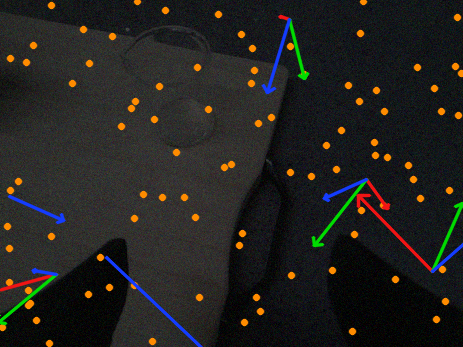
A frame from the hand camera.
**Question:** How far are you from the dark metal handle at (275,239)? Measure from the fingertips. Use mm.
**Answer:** 94 mm.

